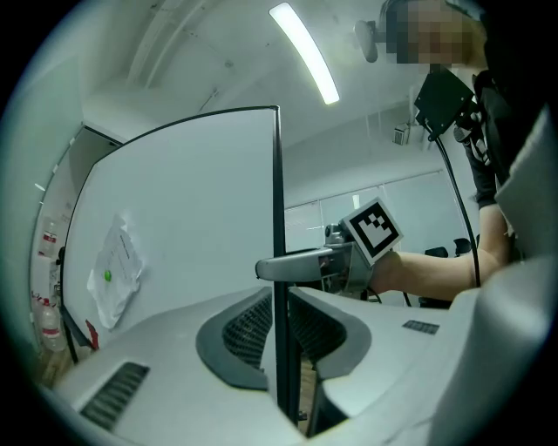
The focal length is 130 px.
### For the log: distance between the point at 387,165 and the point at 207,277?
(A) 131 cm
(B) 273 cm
B

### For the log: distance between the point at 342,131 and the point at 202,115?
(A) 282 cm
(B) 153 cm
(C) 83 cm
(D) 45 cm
A

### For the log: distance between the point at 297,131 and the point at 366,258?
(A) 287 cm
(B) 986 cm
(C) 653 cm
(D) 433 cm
A

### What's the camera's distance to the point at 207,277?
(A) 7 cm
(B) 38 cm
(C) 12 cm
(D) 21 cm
D

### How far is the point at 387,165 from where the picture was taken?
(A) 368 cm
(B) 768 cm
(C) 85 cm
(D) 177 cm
D

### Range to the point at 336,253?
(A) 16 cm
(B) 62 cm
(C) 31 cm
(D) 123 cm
A

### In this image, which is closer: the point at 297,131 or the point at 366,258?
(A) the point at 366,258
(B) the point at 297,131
A

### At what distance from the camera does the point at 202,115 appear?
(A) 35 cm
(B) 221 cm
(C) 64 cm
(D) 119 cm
A

